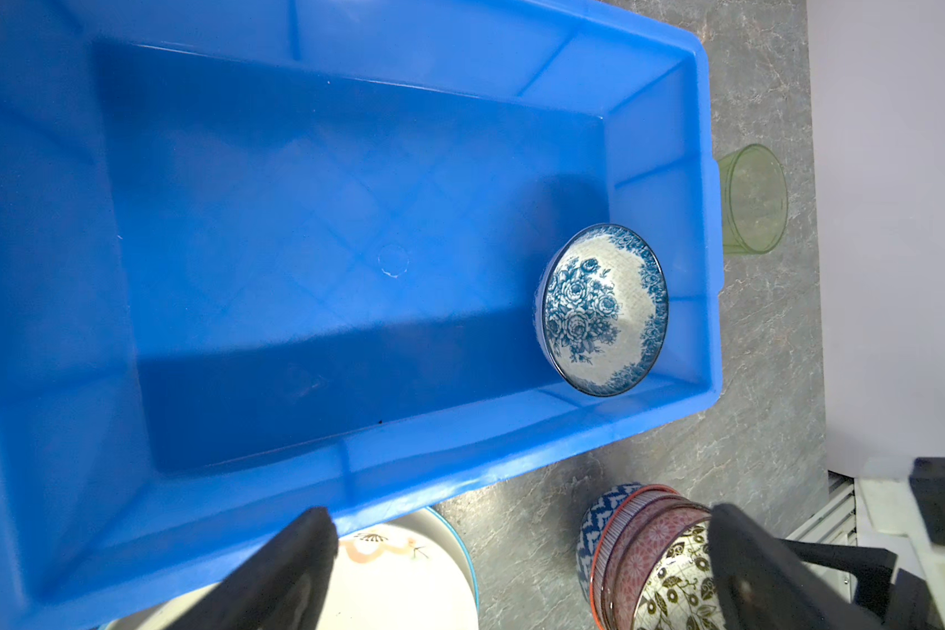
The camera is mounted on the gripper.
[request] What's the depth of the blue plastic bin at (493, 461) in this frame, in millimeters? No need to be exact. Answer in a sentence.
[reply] I'd estimate 196 millimeters.
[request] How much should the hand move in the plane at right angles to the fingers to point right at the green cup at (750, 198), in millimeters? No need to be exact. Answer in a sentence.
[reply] Move the gripper 193 millimeters to the right and 31 millimeters up.
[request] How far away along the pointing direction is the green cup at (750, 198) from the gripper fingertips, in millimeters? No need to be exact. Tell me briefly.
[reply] Approx. 244 millimeters.
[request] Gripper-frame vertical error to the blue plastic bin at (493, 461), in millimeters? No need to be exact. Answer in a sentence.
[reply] The up/down offset of the blue plastic bin at (493, 461) from the tool axis, in the gripper frame, is 64 millimeters down.
